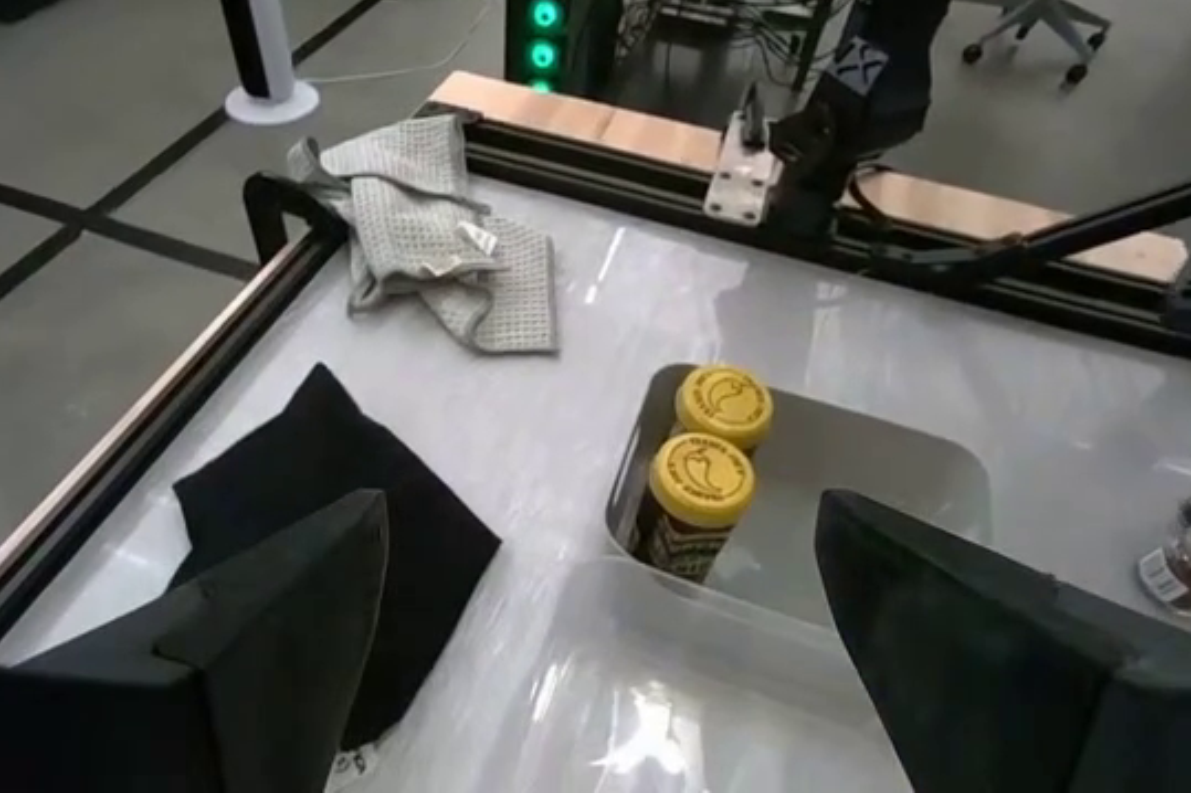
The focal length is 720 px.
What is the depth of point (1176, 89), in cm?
283.9
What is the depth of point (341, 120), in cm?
247.7
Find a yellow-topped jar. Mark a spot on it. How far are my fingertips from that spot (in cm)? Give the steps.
Where the fingertips would meet: at (611, 526), depth ~ 11.0 cm
Yellow-topped jar: at (699, 495), depth ~ 33.2 cm
Ahead = object depth - fingertip depth = 33.2 - 11.0 = 22.2 cm
Right of the fingertips ~ 6.2 cm
Down from the fingertips ~ 2.5 cm
Straight-line distance = sqrt(ahead**2 + right**2 + down**2) = sqrt(22.2**2 + 6.2**2 + 2.5**2) = 23.2 cm
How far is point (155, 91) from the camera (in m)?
2.50
